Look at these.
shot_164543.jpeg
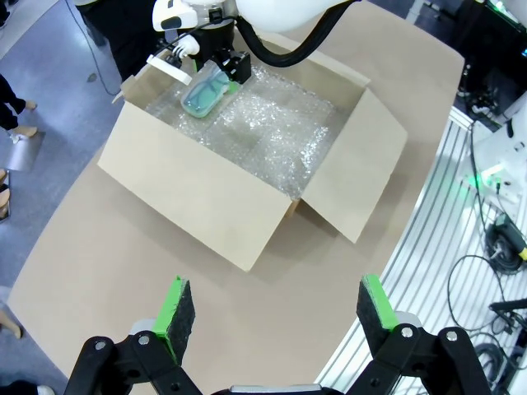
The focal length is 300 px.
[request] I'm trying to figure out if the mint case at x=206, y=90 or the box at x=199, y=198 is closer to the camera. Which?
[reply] The box.
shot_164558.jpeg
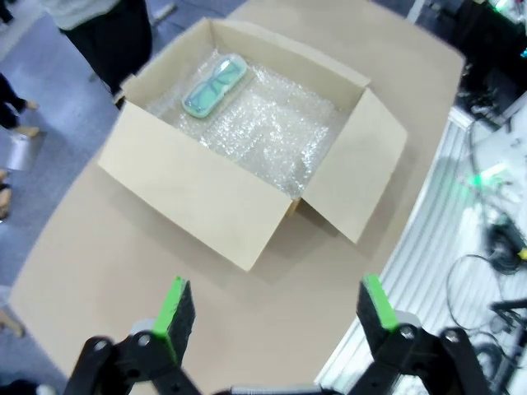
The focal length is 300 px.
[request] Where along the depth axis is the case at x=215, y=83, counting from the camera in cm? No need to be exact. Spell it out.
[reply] Fifty-six centimetres.
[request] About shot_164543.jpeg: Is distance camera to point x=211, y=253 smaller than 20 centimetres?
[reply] Nope.
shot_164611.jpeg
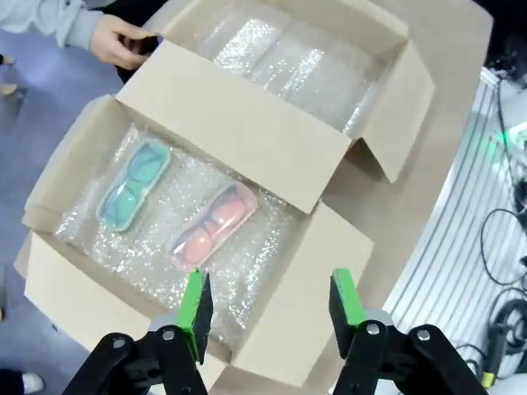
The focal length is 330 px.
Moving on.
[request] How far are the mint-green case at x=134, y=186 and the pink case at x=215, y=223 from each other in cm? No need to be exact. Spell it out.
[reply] Fifteen centimetres.
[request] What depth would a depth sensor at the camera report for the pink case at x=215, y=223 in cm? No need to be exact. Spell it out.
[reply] Fifty-two centimetres.
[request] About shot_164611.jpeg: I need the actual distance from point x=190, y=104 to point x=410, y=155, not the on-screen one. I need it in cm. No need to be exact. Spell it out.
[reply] Forty centimetres.
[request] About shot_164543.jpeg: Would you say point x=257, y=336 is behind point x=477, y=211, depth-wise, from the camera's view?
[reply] Nope.
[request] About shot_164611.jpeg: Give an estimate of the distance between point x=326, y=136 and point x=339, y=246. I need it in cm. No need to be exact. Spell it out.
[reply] Sixteen centimetres.
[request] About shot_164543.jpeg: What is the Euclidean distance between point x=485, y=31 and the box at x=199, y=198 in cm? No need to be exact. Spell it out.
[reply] One hundred seventy-nine centimetres.
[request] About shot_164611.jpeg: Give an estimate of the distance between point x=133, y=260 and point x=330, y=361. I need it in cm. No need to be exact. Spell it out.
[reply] Thirty-eight centimetres.
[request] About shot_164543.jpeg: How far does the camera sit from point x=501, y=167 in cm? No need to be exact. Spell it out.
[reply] Sixty-one centimetres.
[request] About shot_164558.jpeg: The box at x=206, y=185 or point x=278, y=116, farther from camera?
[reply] Point x=278, y=116.
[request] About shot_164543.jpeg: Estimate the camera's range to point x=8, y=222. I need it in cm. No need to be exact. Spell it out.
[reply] One hundred thirty-seven centimetres.
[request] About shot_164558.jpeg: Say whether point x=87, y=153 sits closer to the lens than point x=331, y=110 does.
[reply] Nope.
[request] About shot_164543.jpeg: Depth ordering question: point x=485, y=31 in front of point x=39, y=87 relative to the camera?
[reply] Yep.
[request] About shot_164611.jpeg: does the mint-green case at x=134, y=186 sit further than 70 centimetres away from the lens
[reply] Nope.
